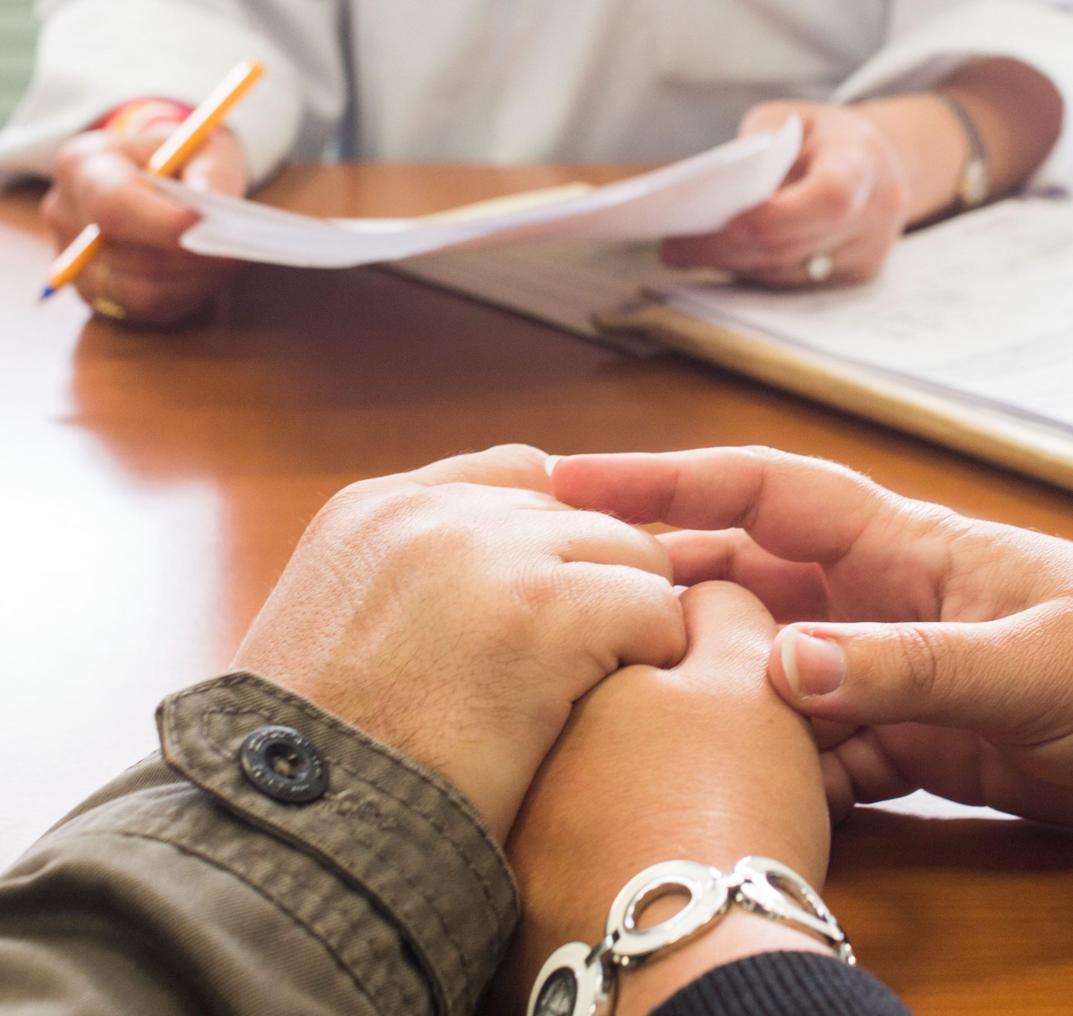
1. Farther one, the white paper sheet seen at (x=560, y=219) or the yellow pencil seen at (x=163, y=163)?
yellow pencil
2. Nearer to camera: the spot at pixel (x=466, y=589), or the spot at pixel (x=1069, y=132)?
spot at pixel (x=466, y=589)
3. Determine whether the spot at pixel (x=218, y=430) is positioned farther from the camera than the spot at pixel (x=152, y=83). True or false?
false
